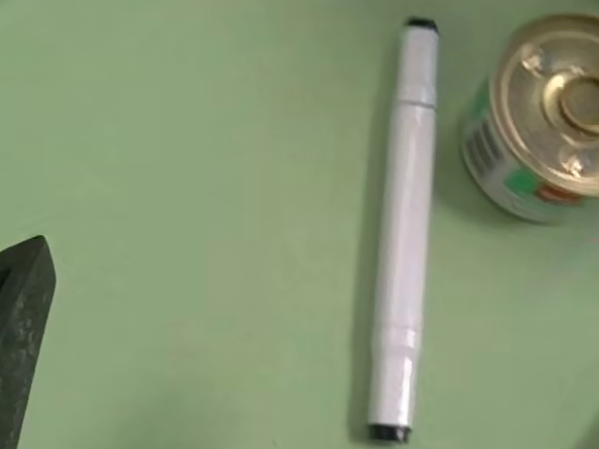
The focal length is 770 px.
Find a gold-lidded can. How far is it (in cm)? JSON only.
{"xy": [573, 114], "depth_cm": 25.2}
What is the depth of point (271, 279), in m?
0.261
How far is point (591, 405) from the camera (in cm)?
26.1
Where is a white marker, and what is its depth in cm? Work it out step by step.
Position in the image: (402, 226)
Edge pixels: (387, 440), (421, 19)
Apparent size = sqrt((421 - 387)**2 + (440 - 19)**2) = 422 px
Actual size ~ 15.0 cm
Distance = focal length * actual size / apparent size = 770 * 15.0 / 422 = 27.4 cm
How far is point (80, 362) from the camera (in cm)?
24.6
